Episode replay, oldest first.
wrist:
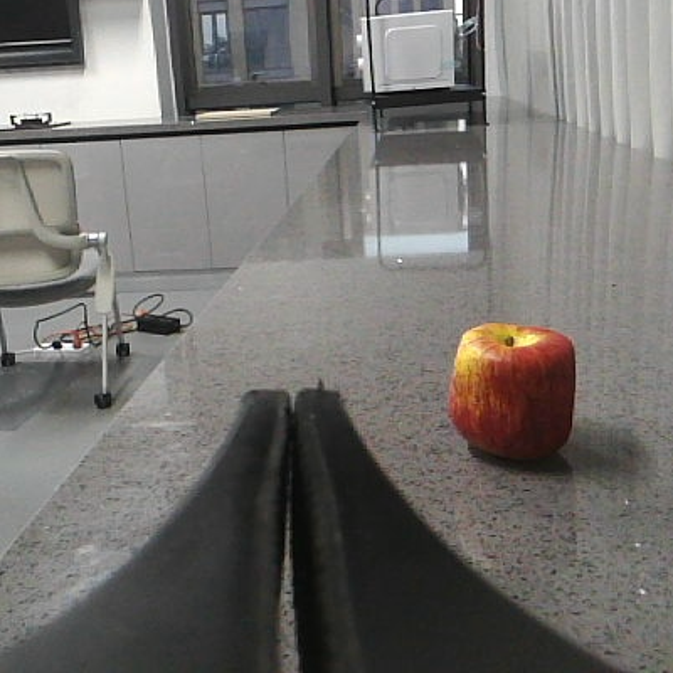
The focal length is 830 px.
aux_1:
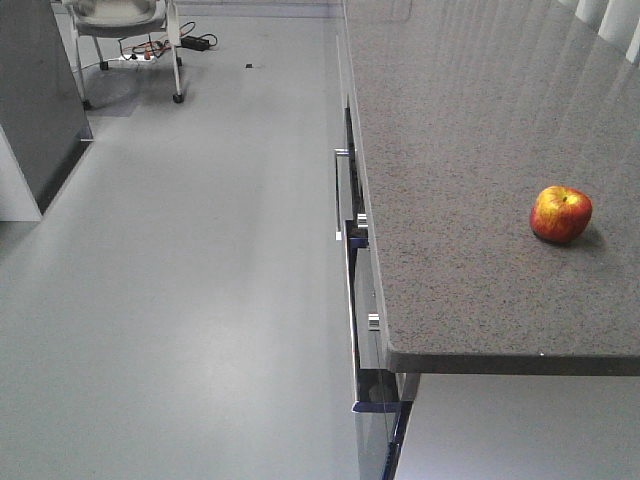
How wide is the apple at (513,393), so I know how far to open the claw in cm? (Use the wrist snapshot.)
About 6.3 centimeters
